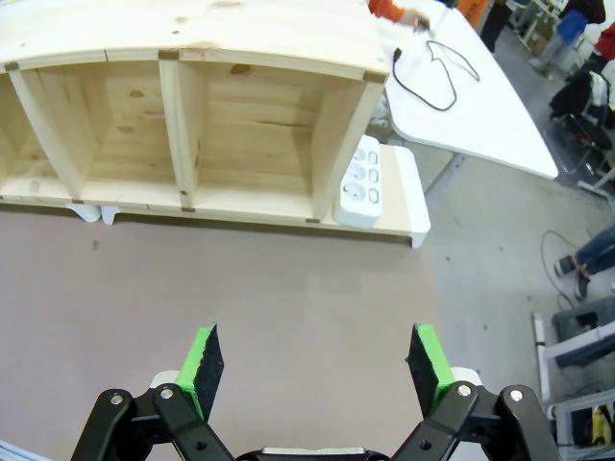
Would you say the low white riser platform located at [414, 207] sits under 1000 mm away from the camera? (Y/N)
=> Y
Can you tell how far the white side table located at [499, 125] is from the camera? I need it in mm. Reply in plain English.
=> The camera is 935 mm from the white side table located at [499, 125].
Which lies at the greater depth: point [464, 36] or point [339, 258]? Reply in plain English.
=> Probably point [464, 36].
